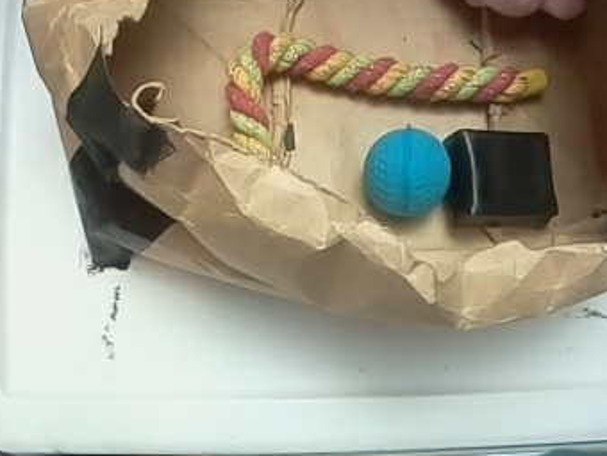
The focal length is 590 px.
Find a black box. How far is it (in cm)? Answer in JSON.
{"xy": [502, 174], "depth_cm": 26.9}
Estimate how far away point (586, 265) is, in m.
0.185
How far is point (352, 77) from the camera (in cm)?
29.6
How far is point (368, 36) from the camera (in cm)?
30.7
